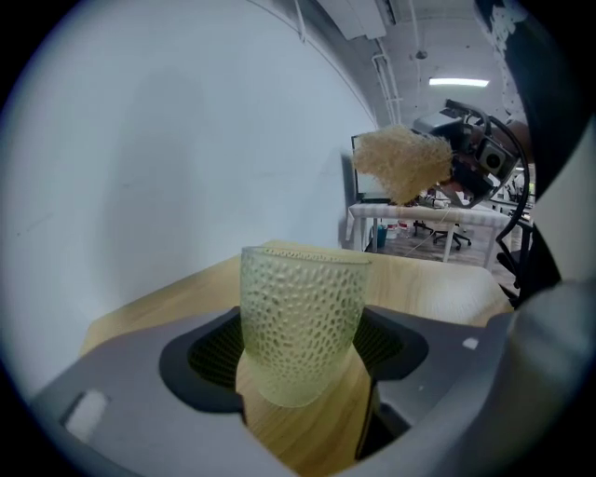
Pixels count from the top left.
how much further is point 424,235 than point 304,207 from the cam
Reply in plain English.
Answer:
From the camera, point 424,235 is more distant than point 304,207 by 46.5 inches.
Between point 413,239 and point 304,207, what's the distance? Reply in plain English.
Answer:
The segment joining point 413,239 and point 304,207 has a length of 79.3 inches.
Depth to point 302,161, please. Reply in plain English.
Answer:
The depth at point 302,161 is 24.1 inches.
Of point 413,239 and point 324,181, which sits deeper in the scene? Reply in plain English.
Answer:
Of point 413,239 and point 324,181, the camera is farther from point 413,239.
If you measured from the camera, would point 191,150 or point 333,200 be closer? Reply in plain English.
Answer:
Of point 191,150 and point 333,200, the one in front from the camera's view is point 191,150.
